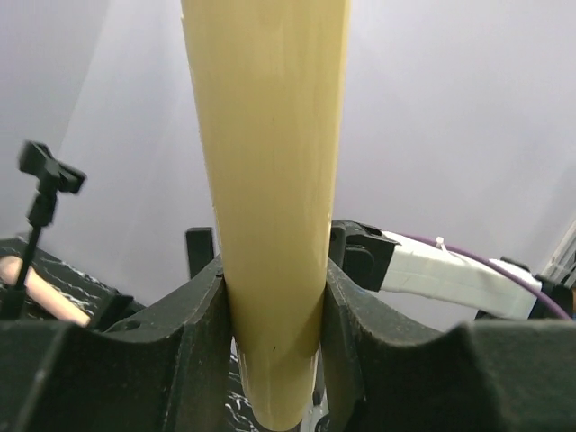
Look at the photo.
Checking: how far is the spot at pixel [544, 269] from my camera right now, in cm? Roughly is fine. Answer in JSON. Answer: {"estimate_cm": 64}
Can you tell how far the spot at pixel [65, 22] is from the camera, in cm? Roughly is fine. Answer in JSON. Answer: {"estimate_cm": 69}
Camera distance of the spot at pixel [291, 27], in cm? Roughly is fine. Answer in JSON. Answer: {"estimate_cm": 6}
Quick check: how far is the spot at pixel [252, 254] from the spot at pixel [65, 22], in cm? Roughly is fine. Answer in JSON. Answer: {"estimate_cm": 83}
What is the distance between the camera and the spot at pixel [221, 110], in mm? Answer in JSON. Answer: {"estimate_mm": 76}
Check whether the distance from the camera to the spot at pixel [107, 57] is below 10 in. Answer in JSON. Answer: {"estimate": false}
